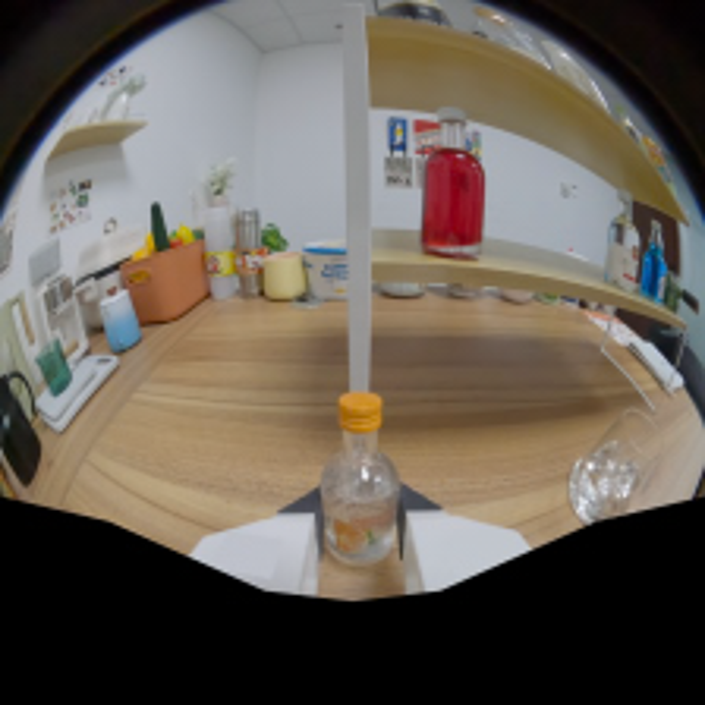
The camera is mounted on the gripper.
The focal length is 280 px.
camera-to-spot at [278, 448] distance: 227 mm
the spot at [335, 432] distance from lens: 245 mm
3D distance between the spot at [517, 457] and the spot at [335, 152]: 1988 mm
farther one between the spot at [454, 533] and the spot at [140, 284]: the spot at [140, 284]
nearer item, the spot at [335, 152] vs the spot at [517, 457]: the spot at [517, 457]
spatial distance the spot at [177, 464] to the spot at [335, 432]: 154 mm
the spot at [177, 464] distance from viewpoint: 200 mm
